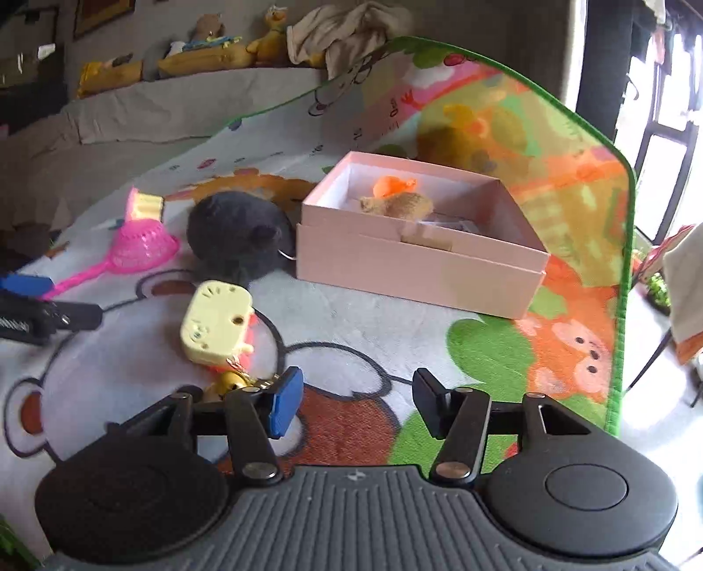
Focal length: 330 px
The point at (277, 316) appears at a camera distance of 23.3 cm.
The distance between the lens and the point at (120, 157) is 90.0 cm.
From the lens, the point at (426, 56) is about 48.6 cm away.
